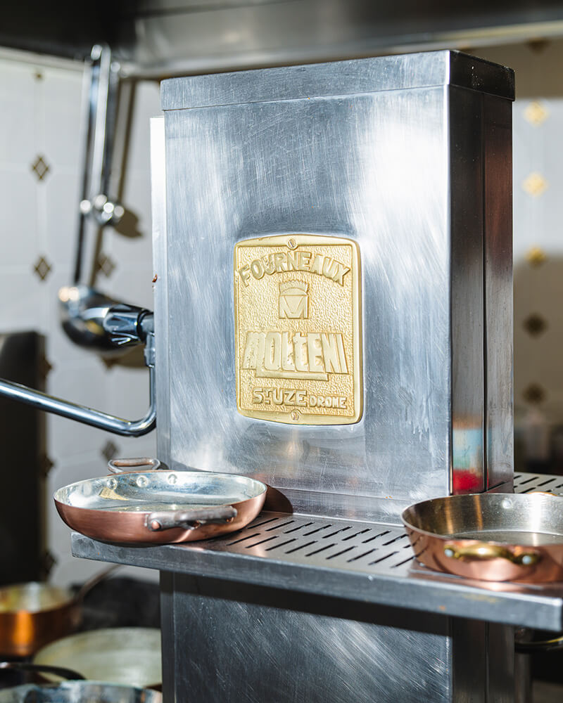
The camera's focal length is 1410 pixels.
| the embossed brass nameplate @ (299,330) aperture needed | 10 centimetres |
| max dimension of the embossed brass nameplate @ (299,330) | 16 centimetres |
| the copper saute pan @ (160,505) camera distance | 118 centimetres |
